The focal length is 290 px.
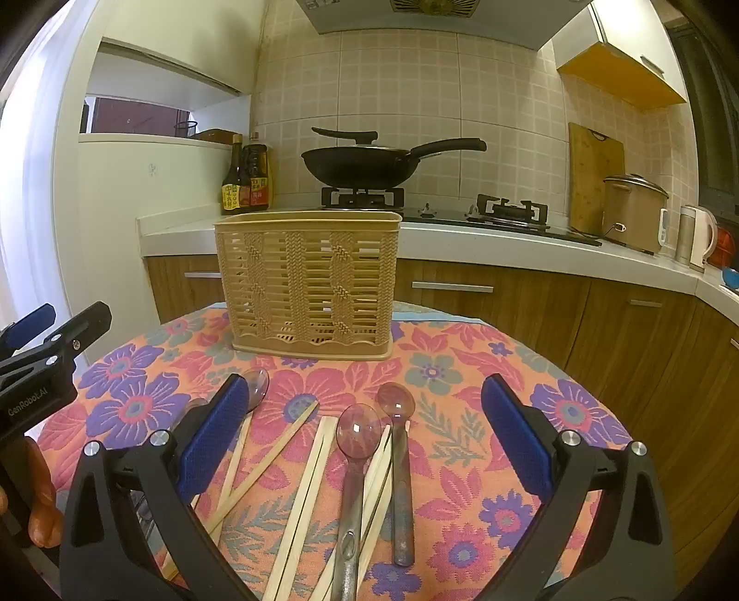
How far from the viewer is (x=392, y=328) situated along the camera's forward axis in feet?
1.198

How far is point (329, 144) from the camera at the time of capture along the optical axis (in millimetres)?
944

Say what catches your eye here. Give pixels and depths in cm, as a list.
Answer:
- basket (307, 282): 26.6 cm
- floral cloth (462, 379): 26.8 cm

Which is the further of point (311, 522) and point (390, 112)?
point (390, 112)

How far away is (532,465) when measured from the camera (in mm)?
61

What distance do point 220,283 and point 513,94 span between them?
1.175 m

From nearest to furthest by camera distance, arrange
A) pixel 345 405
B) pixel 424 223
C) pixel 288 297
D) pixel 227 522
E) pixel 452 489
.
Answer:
pixel 227 522
pixel 452 489
pixel 345 405
pixel 288 297
pixel 424 223

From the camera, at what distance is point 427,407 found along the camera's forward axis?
23.4cm

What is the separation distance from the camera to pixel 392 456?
0.600 feet

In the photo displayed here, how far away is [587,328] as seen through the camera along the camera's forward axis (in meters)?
0.478

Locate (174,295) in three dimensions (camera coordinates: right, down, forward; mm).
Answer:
(-466, -13, 569)

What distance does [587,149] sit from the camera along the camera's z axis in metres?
0.761

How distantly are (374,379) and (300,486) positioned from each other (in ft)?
0.441

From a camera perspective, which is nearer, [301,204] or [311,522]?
[311,522]

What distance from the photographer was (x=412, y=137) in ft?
2.956

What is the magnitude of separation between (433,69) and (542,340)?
3.263 feet

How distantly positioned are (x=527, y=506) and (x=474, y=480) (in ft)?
0.152

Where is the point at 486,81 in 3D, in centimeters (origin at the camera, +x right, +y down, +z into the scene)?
(45.0, -83.2, 76.6)
